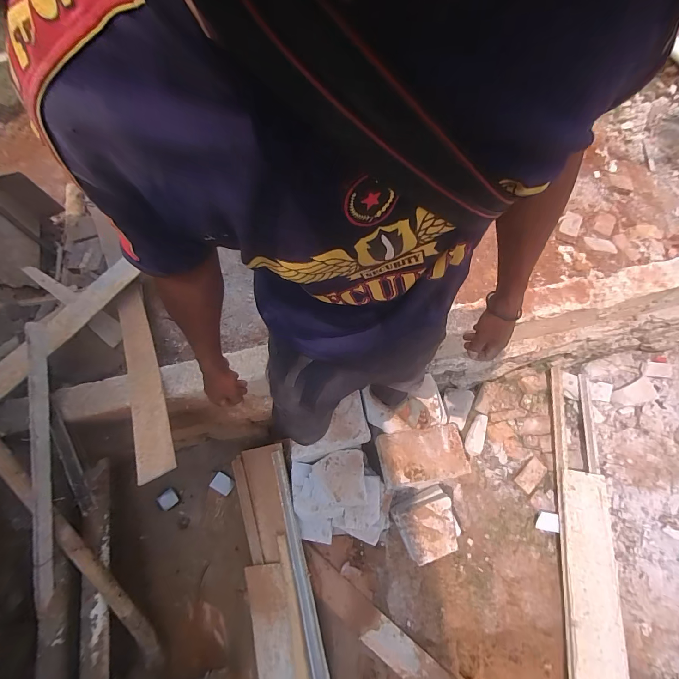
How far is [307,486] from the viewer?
56.27 inches

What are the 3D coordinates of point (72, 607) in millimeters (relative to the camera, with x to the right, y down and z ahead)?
(-1048, 1052, 1354)

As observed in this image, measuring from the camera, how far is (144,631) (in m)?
1.408

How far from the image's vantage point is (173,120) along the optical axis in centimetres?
18.5

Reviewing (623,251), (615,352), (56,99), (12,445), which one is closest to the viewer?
(56,99)

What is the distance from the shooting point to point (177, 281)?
0.456m

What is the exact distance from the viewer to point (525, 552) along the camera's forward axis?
1594mm

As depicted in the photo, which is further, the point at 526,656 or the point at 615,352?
the point at 615,352

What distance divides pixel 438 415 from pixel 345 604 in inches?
36.90

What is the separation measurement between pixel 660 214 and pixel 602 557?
179.8cm

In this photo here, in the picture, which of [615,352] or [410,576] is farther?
[615,352]

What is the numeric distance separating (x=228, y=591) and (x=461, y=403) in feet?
4.651

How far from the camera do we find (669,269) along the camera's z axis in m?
1.339

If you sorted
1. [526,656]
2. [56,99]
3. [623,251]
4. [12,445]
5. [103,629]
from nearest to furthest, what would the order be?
[56,99], [12,445], [103,629], [526,656], [623,251]

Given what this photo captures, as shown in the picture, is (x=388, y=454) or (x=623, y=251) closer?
(x=388, y=454)

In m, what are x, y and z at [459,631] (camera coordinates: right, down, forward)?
(0.521, 1.262, 1.493)

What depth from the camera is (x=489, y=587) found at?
154.4 cm

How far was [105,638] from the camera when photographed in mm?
1319

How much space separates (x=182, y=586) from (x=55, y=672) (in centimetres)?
47.2

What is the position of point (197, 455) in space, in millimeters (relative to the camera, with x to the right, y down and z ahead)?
(-744, 608, 1813)

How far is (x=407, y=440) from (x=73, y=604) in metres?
1.473

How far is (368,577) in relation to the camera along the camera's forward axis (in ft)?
5.128

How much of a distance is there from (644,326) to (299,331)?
1829mm
